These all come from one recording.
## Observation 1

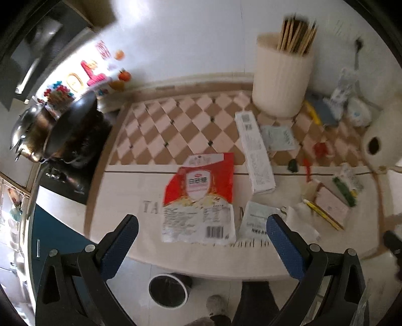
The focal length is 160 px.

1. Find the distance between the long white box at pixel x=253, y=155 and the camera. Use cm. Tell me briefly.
About 31.5 cm from the camera.
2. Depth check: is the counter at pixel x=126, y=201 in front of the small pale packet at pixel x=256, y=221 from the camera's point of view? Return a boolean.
false
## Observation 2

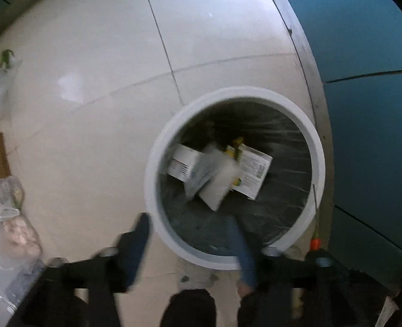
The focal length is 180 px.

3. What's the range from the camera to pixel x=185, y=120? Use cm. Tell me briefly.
18.6 cm.
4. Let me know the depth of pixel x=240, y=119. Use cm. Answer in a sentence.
I'd say 29.4 cm.
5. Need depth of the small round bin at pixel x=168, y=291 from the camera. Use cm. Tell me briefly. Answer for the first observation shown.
Roughly 71.8 cm.
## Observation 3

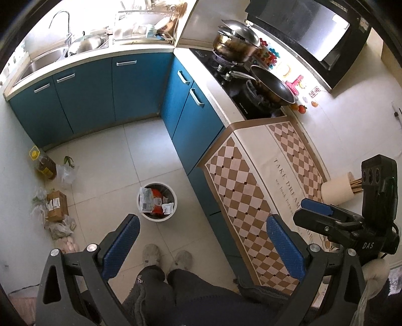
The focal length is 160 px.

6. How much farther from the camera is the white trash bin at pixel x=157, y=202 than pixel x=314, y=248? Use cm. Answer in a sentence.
The white trash bin at pixel x=157, y=202 sits 82.3 cm further back.
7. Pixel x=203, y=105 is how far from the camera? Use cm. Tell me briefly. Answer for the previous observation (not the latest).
18.6 cm from the camera.
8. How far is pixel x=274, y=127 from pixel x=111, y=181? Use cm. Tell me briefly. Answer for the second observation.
Straight line: 40.9 cm.
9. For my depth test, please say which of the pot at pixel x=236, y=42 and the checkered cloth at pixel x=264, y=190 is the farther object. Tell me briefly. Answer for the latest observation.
The pot, by depth.
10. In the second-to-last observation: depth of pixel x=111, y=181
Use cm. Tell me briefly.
Depth: 44.1 cm.
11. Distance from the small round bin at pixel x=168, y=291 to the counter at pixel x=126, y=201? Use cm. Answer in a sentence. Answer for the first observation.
My estimate is 79.9 cm.
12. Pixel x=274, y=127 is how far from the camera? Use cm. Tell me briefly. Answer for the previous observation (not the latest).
Maybe 25.0 cm.
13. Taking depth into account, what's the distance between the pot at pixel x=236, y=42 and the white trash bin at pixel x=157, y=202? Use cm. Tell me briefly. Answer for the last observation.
About 104.4 cm, straight-line.
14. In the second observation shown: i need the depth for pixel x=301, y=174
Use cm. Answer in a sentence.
The depth is 24.8 cm.
